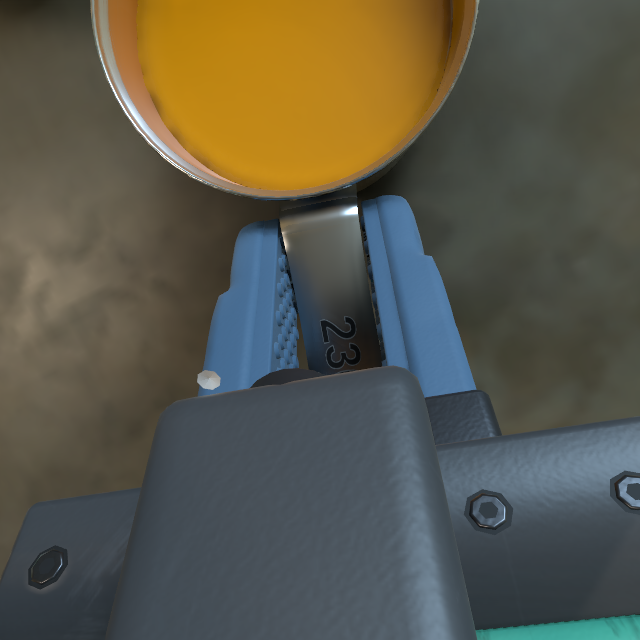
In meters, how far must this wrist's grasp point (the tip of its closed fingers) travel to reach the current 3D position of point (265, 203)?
0.054

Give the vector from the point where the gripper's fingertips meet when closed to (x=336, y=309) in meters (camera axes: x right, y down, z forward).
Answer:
(0.002, 0.017, -0.011)

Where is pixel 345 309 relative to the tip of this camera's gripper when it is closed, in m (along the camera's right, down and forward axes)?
(0.004, 0.017, -0.012)

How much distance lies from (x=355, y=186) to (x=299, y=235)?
18mm

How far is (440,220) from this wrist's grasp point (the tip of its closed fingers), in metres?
0.057

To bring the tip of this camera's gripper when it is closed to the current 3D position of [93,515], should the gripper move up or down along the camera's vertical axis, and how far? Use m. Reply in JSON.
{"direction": "down", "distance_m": 0.043}

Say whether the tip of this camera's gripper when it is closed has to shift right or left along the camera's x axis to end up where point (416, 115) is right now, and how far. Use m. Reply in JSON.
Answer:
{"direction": "right", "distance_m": 0.021}

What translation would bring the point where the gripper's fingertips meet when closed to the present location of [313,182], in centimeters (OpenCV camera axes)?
(-0.3, -1.4, 0.0)

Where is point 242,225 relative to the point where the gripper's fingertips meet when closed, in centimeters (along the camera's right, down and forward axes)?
(-2.7, -1.2, 4.8)

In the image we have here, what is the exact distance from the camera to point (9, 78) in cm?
17.5

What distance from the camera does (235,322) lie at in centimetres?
9.6

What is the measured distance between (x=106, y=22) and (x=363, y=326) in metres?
0.086

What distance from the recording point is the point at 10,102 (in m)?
0.176

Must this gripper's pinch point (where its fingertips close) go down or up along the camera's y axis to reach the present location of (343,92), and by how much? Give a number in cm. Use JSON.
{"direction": "up", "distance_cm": 3.4}

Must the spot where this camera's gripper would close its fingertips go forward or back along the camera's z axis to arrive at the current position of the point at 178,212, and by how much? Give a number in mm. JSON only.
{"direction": "forward", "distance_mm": 50}

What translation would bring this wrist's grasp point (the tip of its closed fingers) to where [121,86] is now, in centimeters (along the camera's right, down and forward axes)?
(-4.5, -3.2, -1.1)

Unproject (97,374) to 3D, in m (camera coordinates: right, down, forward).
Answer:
(-0.079, 0.019, 0.188)

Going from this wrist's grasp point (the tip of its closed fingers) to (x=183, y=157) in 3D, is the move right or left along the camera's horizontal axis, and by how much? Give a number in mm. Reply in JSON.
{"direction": "left", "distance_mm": 32}

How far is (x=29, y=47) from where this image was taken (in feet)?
0.568

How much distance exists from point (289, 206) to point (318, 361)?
0.035 metres
